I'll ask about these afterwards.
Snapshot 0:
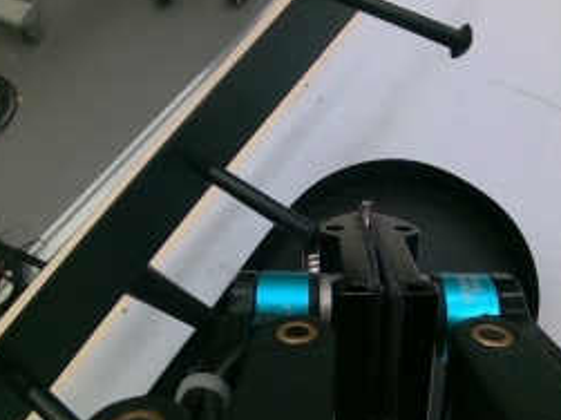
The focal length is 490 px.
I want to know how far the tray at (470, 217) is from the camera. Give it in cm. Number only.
29.3
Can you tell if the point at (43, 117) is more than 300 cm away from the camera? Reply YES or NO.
NO
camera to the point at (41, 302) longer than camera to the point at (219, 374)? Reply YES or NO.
YES
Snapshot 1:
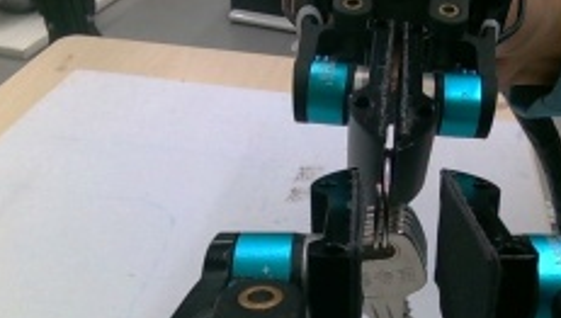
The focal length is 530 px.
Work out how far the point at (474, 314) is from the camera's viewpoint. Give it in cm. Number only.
8.1
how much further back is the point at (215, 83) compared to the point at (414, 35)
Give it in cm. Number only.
50.0
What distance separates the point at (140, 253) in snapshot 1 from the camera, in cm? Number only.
41.6
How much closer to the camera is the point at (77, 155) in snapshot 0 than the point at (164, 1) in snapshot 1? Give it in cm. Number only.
129.1
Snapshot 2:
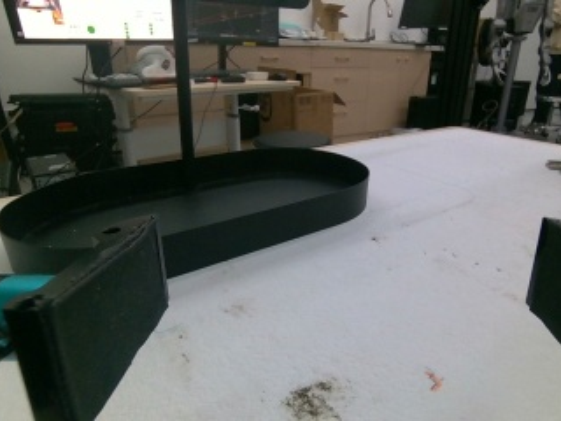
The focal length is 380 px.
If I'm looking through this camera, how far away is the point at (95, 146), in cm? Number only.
240.5
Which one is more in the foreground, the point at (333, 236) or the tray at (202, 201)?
point at (333, 236)
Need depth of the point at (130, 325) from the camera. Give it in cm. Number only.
8.0
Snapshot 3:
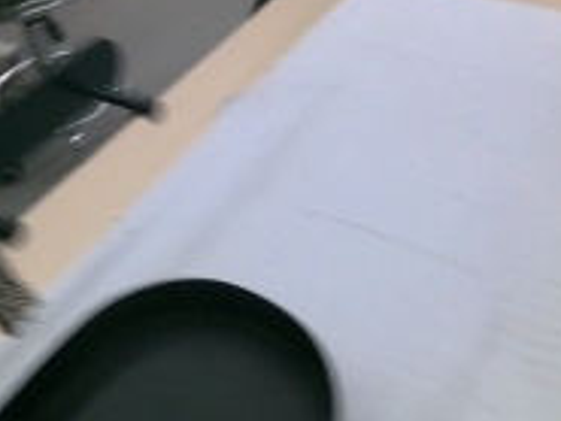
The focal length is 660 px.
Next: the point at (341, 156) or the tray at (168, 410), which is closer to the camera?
tray at (168, 410)
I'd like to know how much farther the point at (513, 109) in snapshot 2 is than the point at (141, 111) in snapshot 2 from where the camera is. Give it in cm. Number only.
156.8
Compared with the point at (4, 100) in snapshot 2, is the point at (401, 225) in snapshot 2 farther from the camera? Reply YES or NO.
NO
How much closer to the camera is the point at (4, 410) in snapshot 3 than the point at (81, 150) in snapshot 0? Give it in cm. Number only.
96.1
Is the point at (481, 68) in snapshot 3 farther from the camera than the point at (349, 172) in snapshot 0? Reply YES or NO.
YES
